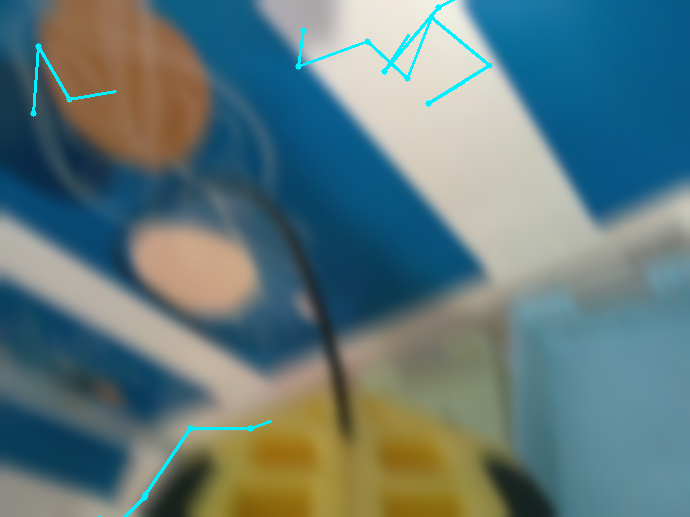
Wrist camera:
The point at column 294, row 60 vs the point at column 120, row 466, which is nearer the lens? the point at column 294, row 60
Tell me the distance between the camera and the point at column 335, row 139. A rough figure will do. 410 millimetres
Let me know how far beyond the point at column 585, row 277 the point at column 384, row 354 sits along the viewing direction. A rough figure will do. 145 millimetres
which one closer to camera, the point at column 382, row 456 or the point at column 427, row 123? the point at column 382, row 456
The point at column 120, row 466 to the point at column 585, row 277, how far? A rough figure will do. 918 millimetres
